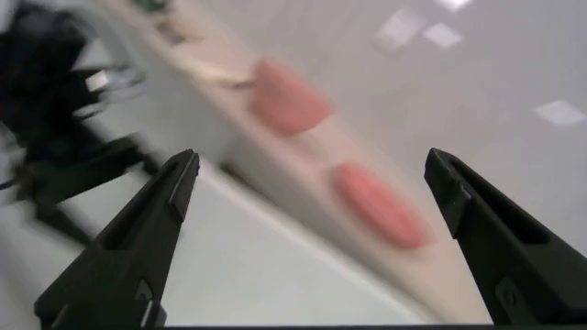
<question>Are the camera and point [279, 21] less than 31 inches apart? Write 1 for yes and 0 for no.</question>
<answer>0</answer>
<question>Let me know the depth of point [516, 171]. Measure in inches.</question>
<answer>32.0 inches.</answer>
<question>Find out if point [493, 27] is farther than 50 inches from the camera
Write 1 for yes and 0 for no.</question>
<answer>0</answer>
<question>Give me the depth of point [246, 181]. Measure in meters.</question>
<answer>0.465 meters.</answer>
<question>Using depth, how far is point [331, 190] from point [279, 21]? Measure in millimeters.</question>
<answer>847 millimeters.</answer>
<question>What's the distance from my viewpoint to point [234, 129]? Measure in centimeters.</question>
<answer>44.8 centimeters.</answer>
